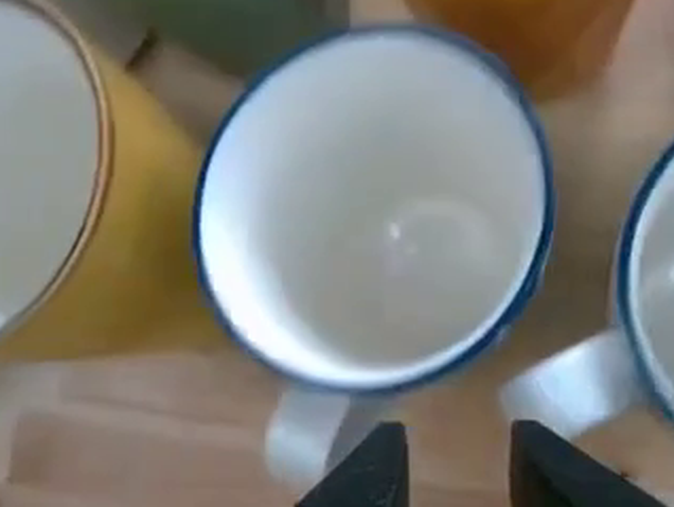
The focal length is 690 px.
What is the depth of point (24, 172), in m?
0.16
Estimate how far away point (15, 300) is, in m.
0.16
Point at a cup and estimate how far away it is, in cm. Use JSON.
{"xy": [376, 191], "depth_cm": 22.4}
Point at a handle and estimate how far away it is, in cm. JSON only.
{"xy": [579, 387], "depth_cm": 14.9}
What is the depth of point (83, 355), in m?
0.20
